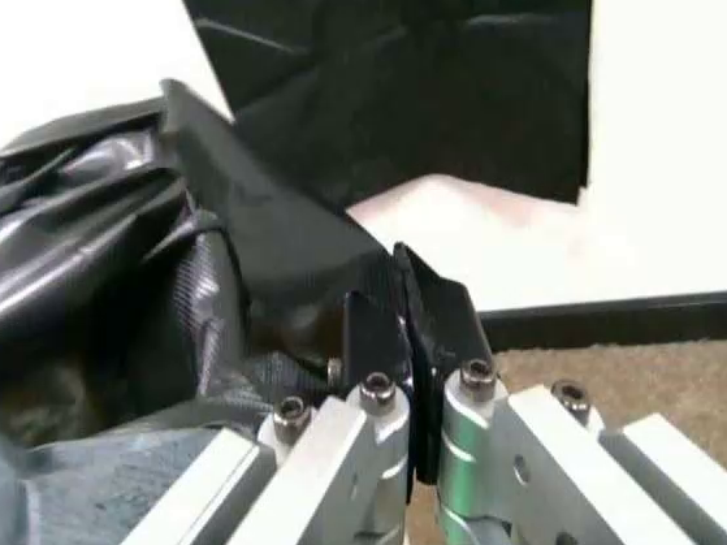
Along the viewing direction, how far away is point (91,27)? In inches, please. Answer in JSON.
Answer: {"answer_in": 16.5}
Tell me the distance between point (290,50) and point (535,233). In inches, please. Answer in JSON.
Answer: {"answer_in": 11.2}
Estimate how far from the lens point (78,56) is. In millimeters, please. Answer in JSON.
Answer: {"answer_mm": 438}
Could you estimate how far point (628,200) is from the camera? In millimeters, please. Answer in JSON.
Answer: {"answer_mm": 410}
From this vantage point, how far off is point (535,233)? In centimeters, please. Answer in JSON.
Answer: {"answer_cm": 45.0}
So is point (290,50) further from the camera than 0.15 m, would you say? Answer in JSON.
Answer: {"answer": true}
